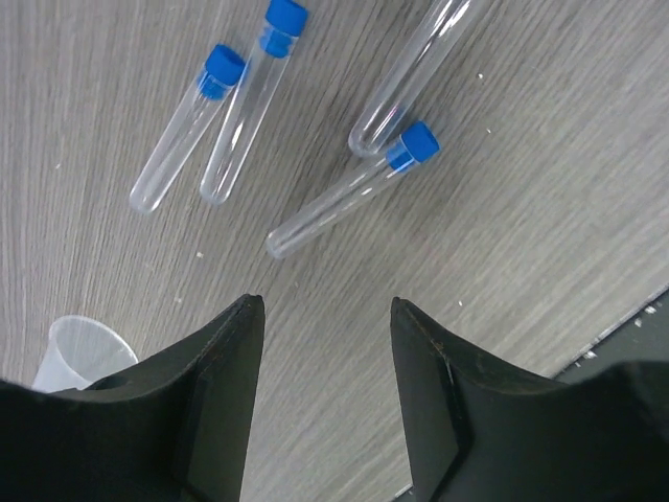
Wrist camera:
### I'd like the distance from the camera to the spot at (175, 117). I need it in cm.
16.6 centimeters.

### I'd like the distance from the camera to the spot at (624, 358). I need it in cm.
17.7 centimeters.

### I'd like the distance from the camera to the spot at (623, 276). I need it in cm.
16.0 centimeters.

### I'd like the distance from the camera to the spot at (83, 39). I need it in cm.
16.1 centimeters.

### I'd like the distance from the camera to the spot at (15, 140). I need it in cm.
19.2 centimeters.

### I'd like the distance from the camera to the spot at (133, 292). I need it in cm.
22.3 centimeters.

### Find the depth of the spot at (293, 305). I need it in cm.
20.3 centimeters.

